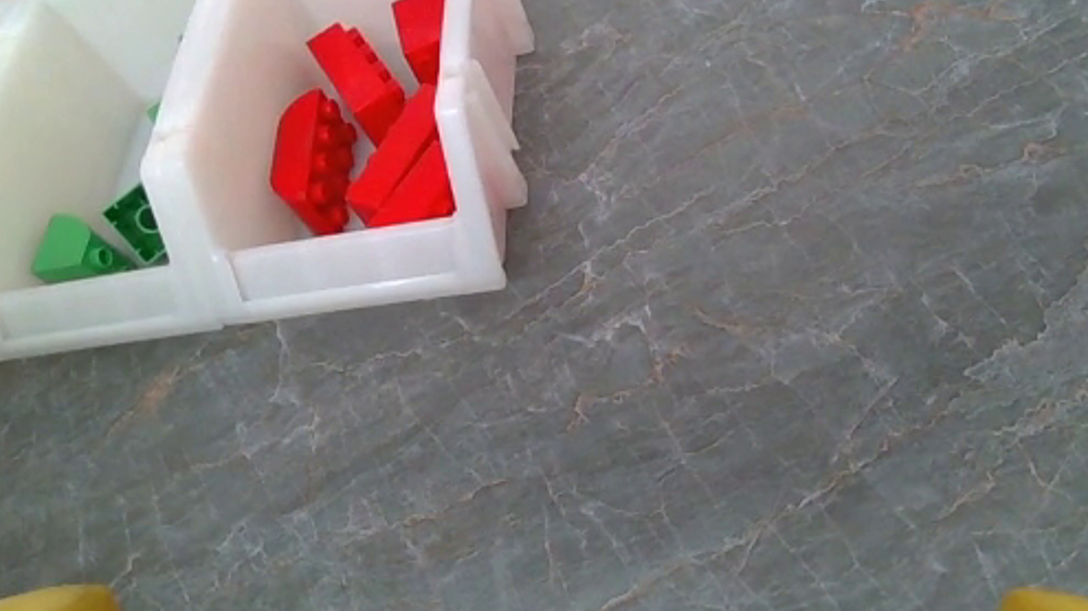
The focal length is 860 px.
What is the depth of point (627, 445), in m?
0.296
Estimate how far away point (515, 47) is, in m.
0.395
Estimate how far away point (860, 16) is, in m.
0.358
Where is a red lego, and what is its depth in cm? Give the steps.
Location: (313, 159)
Edges: (307, 224), (318, 90)
Apparent span = sqrt((318 - 307)^2 + (224 - 90)^2) = 134 px
Physical span: about 6.1 cm
Depth = focal length * physical span / apparent span = 860 * 6.1 / 134 = 39.1 cm
